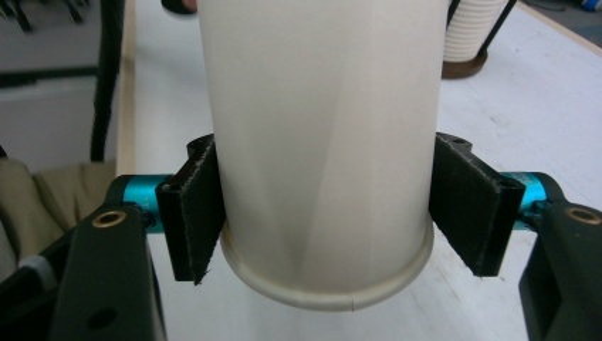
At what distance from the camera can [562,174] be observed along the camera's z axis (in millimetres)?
235

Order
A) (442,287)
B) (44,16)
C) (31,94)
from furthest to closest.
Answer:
(44,16)
(31,94)
(442,287)

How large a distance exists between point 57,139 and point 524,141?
1.231m

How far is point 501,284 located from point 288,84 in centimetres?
18.3

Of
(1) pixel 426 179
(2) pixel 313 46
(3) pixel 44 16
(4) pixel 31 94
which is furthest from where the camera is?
(3) pixel 44 16

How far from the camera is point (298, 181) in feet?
0.246

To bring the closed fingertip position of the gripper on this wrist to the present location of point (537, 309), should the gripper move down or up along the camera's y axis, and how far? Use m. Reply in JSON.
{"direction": "down", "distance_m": 0.022}

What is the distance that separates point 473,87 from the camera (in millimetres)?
302

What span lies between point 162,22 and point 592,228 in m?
0.399

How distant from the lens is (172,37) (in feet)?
1.070

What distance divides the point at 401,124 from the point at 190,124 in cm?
20.6

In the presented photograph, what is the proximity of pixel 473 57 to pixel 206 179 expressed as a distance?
0.324 meters

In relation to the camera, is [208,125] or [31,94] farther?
[31,94]

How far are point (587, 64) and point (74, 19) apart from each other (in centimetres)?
183.0

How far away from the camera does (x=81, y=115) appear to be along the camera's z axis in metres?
1.071

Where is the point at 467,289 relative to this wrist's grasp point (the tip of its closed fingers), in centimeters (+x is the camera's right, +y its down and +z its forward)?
(8.7, 5.9, 6.2)

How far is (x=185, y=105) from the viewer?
0.259 m

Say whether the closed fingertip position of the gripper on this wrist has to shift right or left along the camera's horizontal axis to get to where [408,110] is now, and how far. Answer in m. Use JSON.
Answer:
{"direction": "right", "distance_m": 0.017}

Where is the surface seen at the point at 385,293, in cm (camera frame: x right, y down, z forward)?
(2.4, 3.4, 8.6)

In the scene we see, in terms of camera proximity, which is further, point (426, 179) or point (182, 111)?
point (182, 111)

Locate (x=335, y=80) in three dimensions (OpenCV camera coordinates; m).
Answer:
(0.008, -0.019, 0.066)

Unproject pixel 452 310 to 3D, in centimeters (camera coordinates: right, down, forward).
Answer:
(8.3, 7.6, 16.6)

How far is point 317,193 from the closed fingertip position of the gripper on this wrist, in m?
0.037

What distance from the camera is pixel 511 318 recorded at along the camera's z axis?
0.165 metres

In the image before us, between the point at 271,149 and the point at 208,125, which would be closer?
the point at 271,149

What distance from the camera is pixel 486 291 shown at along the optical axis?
173mm

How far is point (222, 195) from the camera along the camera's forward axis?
0.102 metres
